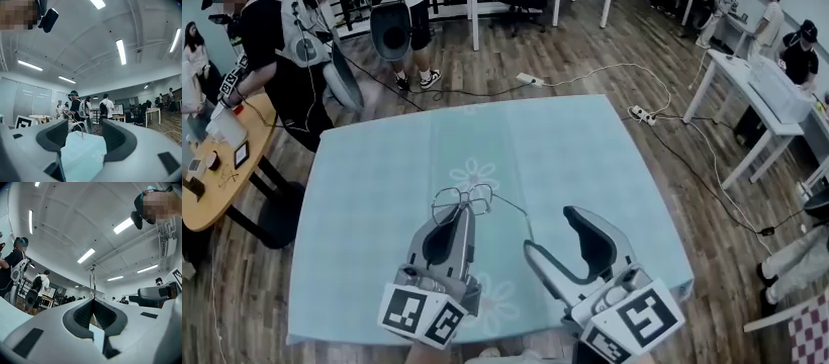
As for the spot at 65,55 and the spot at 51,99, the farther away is the spot at 51,99.
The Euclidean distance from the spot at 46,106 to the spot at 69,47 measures 388 cm.
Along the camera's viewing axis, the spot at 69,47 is 216 cm out.
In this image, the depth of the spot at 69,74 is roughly 392 cm.
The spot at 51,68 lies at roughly 317 cm from the camera.
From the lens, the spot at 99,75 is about 413 cm away.
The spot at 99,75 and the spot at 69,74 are 219 cm apart.
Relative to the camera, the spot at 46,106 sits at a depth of 319 cm.
